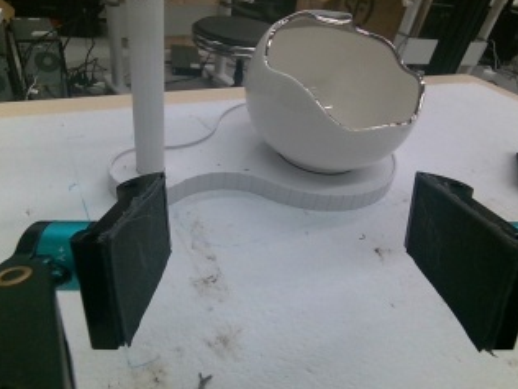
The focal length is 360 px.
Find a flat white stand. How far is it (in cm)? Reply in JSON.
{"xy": [302, 187], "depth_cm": 26.9}
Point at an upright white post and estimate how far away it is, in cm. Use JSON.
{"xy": [148, 86], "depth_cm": 21.7}
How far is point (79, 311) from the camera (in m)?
0.179
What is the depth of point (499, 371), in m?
0.188
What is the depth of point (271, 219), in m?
0.256
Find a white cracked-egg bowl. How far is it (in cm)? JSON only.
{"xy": [336, 86], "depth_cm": 33.1}
